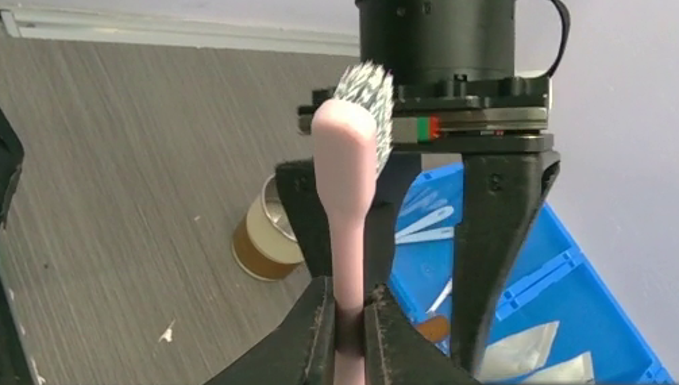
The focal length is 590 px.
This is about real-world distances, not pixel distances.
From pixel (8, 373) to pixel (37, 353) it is 0.9 in.
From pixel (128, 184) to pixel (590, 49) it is 25.5 in.
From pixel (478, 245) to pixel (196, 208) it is 16.7 in.
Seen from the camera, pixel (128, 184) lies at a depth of 21.1 in.
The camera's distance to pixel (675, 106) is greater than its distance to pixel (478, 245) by 22.6 in.
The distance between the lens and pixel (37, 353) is 16.4 in.
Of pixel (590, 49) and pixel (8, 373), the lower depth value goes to pixel (8, 373).
